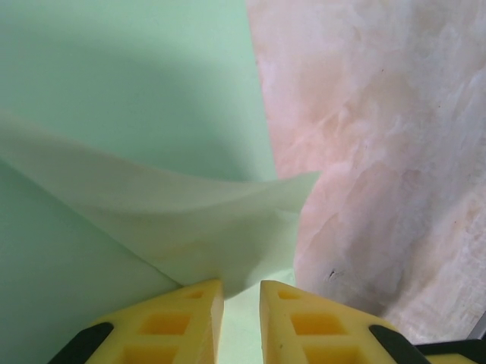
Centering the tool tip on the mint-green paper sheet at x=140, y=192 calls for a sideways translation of 2.5 cm to the left.
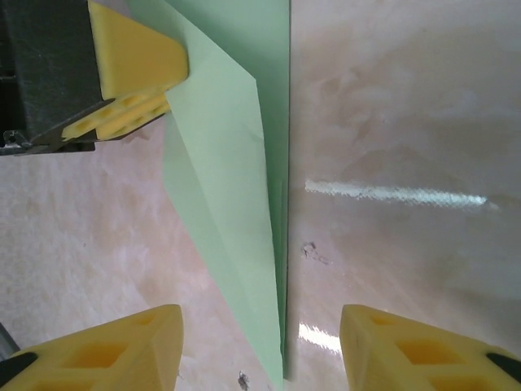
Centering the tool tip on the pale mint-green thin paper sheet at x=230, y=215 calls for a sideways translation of 1.5 cm to the left.
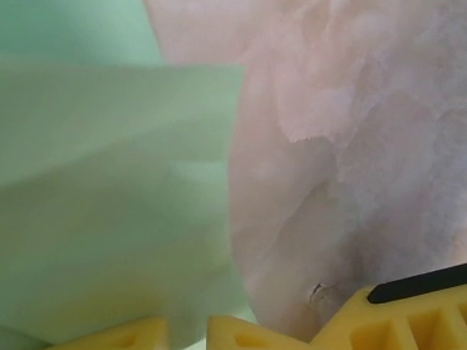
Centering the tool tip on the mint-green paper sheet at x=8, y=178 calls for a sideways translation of 2.5 cm to the left.
